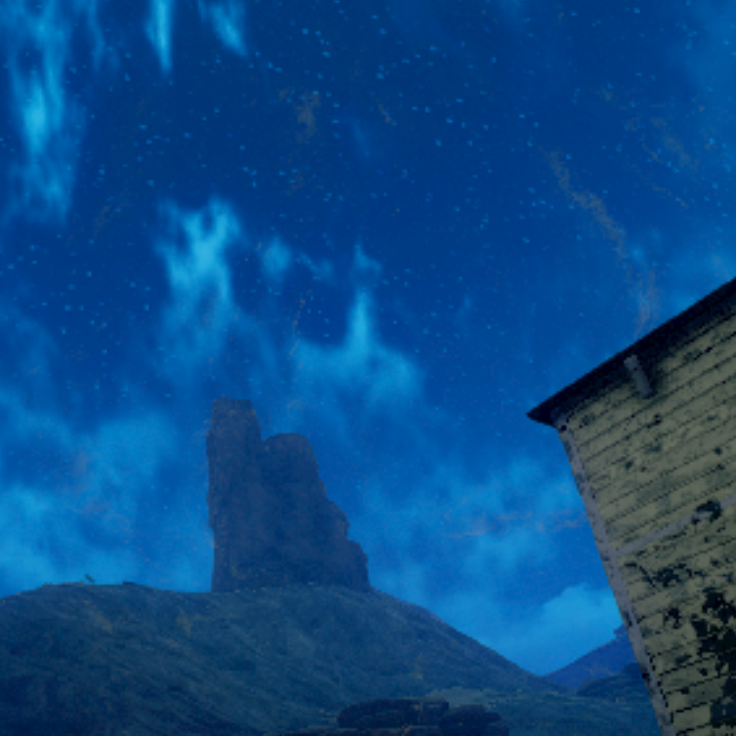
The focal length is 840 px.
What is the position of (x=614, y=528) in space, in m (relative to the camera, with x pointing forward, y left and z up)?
(9.70, -2.91, -1.95)

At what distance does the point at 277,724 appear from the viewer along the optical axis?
150ft

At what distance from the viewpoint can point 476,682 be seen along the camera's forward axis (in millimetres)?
71308

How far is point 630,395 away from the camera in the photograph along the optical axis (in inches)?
395

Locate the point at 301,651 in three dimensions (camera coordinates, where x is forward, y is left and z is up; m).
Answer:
(64.60, 5.44, -23.18)

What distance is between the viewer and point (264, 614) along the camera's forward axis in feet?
223

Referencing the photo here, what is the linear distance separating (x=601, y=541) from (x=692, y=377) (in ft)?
6.98

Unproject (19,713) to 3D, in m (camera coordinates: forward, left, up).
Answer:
(36.65, 16.36, -16.25)

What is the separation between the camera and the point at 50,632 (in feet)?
148

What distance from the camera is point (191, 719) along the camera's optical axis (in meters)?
39.4

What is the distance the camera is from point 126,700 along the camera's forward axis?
39.3m

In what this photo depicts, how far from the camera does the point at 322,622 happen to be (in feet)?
244

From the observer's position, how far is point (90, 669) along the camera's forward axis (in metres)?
41.9

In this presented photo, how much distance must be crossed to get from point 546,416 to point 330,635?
2624 inches
